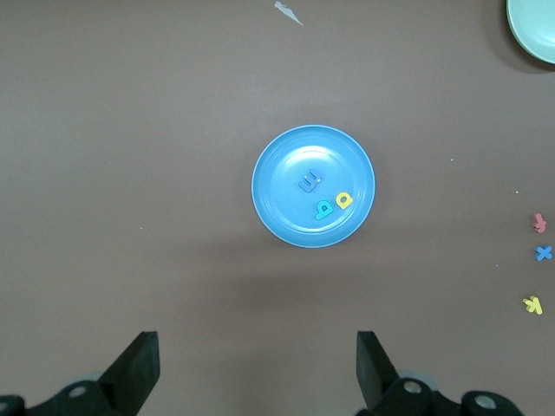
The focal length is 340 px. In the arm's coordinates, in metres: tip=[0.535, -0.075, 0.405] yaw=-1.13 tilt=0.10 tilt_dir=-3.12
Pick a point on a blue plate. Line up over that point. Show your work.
Blue plate: pixel (284, 208)
Going straight down, the gripper lands at: (283, 206)
Error right in the picture ≈ 0.001 m
Error up in the picture ≈ -0.004 m
Picture right, in the arm's axes = (cos(yaw), sin(yaw)) = (cos(-1.13), sin(-1.13)) = (0.427, -0.904)
Picture up, in the arm's axes = (-sin(yaw), cos(yaw)) = (0.904, 0.427)
Move = error right × picture right + error up × picture up = 0.001 × (0.427, -0.904) + (-0.004) × (0.904, 0.427) = (-0.003, -0.003) m
New position = tip + move = (0.535, -0.075) + (-0.003, -0.003) = (0.532, -0.078) m
Length of the move = √((-0.003)² + (-0.003)²) = 0.004 m
Already lined up (within 0.02 m)? 0.004 < 0.02, so yes
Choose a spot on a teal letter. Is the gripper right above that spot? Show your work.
Teal letter: pixel (325, 208)
Going straight down, the gripper lands at: (283, 206)
Error right in the picture ≈ 0.069 m
Error up in the picture ≈ -0.005 m
Picture right, in the arm's axes = (cos(yaw), sin(yaw)) = (cos(-1.13), sin(-1.13)) = (0.427, -0.904)
Picture up, in the arm's axes = (-sin(yaw), cos(yaw)) = (0.904, 0.427)
Move = error right × picture right + error up × picture up = 0.069 × (0.427, -0.904) + (-0.005) × (0.904, 0.427) = (0.025, -0.065) m
New position = tip + move = (0.535, -0.075) + (0.025, -0.065) = (0.560, -0.140) m
Length of the move = √(0.025² + (-0.065)²) = 0.070 m
Lined up (within 0.02 m)? 0.070 ≥ 0.02, so no
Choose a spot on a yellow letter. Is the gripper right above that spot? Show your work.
Yellow letter: pixel (343, 200)
Going straight down, the gripper lands at: (283, 206)
Error right in the picture ≈ 0.099 m
Error up in the picture ≈ 0.008 m
Picture right, in the arm's axes = (cos(yaw), sin(yaw)) = (cos(-1.13), sin(-1.13)) = (0.427, -0.904)
Picture up, in the arm's axes = (-sin(yaw), cos(yaw)) = (0.904, 0.427)
Move = error right × picture right + error up × picture up = 0.099 × (0.427, -0.904) + 0.008 × (0.904, 0.427) = (0.050, -0.086) m
New position = tip + move = (0.535, -0.075) + (0.050, -0.086) = (0.585, -0.161) m
Length of the move = √(0.050² + (-0.086)²) = 0.099 m
Lined up (within 0.02 m)? 0.099 ≥ 0.02, so no
